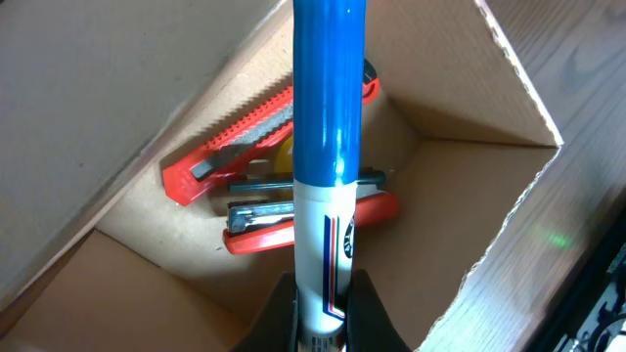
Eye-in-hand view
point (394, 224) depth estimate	20.3 cm
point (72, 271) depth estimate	13.4 cm
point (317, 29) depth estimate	6.1 cm
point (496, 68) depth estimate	14.0 cm
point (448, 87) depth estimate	17.2 cm
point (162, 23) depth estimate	10.3 cm
